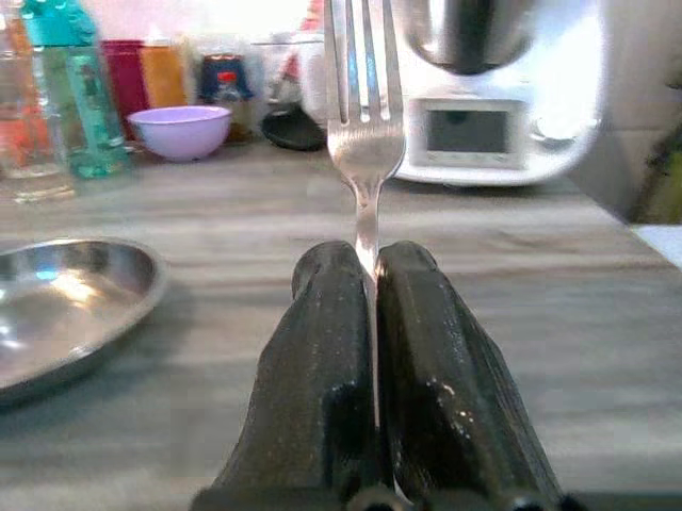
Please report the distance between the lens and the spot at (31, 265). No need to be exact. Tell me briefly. It's roughly 30 centimeters from the lens.
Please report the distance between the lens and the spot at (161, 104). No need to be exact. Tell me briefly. It's roughly 70 centimeters from the lens.
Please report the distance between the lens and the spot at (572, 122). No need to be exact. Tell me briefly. It's roughly 46 centimeters from the lens.
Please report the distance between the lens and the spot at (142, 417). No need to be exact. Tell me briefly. It's roughly 21 centimeters from the lens.
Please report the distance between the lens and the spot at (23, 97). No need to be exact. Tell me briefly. It's roughly 46 centimeters from the lens.
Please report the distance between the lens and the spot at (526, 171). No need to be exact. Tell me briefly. It's roughly 46 centimeters from the lens.
